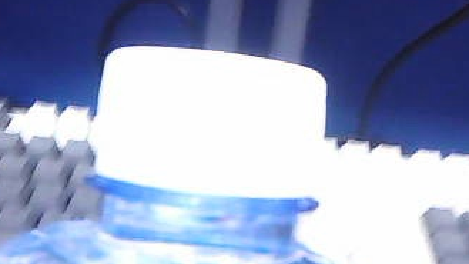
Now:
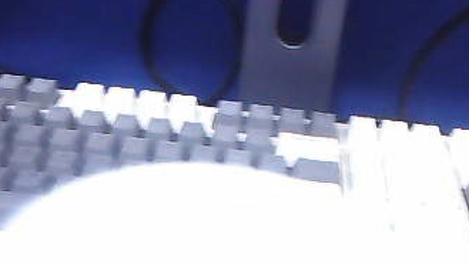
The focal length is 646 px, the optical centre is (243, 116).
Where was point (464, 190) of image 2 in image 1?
[421, 217]
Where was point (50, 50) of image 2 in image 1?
[3, 68]
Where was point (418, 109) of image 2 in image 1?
[380, 129]
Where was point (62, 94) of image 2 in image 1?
[12, 118]
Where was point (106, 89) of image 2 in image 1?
[60, 109]
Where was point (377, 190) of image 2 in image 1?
[335, 218]
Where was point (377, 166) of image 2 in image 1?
[335, 192]
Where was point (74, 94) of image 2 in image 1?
[27, 116]
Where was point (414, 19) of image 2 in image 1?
[373, 40]
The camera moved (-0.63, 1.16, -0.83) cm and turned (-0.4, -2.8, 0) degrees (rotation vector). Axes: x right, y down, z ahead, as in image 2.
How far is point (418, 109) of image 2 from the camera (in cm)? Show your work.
Match in image 1: (380, 129)
Lens distortion: small
Corrected for the turn = (380, 129) rotated by (0.4, 2.8, 0) degrees = (413, 125)
Parallax in y = 125 − 109 = 16 px
Pixels from centre = 125 − 116 = 9 px
Depth = (focal length × move down − pixels from centre × move ahead) ÷ parallax = (646 × 1.16 − 9 × (-0.83)) ÷ 16 = (749.36 − (-7.47)) ÷ 16 = 756.83 ÷ 16 = 47.3 cm
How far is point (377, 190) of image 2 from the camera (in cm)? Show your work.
Match in image 1: (335, 218)
Lens distortion: small
Corrected for the turn = (335, 218) rotated by (0.4, 2.8, 0) degrees = (367, 214)
Parallax in y = 214 − 190 = 24 px
Pixels from centre = 214 − 116 = 98 px
Depth = (focal length × move down − pixels from centre × move ahead) ÷ parallax = (646 × 1.16 − 98 × (-0.83)) ÷ 24 = (749.36 − (-81.34)) ÷ 24 = 830.7 ÷ 24 = 34.6 cm
